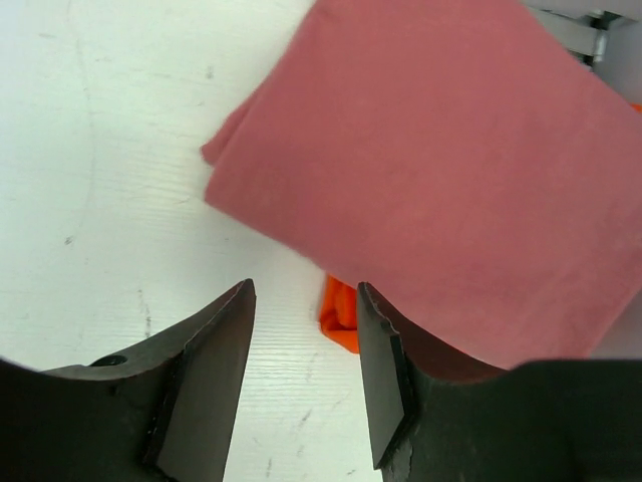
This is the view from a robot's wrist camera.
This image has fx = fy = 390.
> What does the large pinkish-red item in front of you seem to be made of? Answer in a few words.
Soft fabric
> I need to line up with the dusty rose-red t-shirt at pixel 441,171. How far sideways? Roughly is fine. Reply in plain English.
3 inches right to line up with the dusty rose-red t-shirt at pixel 441,171.
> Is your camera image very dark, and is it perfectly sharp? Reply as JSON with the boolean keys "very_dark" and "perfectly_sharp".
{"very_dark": false, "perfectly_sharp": false}
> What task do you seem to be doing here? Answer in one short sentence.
I seem to be handling or sorting pieces of cloth on a table.
